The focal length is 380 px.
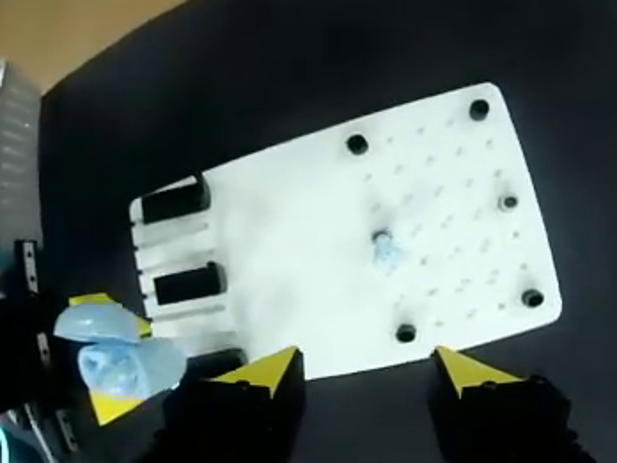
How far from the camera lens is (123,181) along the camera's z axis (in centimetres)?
31.1

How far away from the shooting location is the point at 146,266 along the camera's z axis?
0.289 metres

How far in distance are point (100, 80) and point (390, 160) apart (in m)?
0.325

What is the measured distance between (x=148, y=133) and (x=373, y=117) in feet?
0.650

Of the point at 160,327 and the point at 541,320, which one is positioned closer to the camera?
the point at 541,320

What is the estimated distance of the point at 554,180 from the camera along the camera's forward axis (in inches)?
7.81

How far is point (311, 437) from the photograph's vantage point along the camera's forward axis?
0.245m

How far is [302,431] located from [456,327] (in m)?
0.136

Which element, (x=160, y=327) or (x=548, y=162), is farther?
(x=160, y=327)

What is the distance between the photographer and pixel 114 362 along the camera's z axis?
0.138 metres

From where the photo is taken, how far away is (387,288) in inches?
8.93

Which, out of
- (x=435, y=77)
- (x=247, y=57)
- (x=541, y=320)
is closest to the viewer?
(x=541, y=320)

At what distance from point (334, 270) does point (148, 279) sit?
15.8 centimetres

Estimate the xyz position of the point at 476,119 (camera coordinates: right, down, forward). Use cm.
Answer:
(10.3, -7.1, 21.1)

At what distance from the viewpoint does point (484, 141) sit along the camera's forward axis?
0.693 ft

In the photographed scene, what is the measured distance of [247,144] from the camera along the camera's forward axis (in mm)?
269

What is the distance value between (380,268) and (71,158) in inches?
13.39

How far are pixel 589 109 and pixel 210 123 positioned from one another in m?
0.280

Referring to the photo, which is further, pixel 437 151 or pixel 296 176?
pixel 296 176

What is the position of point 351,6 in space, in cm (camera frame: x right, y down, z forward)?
(2.6, -17.3, 25.0)

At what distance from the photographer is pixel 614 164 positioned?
7.22 inches

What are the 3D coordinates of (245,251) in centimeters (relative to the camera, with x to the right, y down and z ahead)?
(-4.4, 1.3, 25.9)

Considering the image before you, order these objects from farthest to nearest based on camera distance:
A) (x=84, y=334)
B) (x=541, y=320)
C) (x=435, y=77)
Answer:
(x=435, y=77) → (x=541, y=320) → (x=84, y=334)
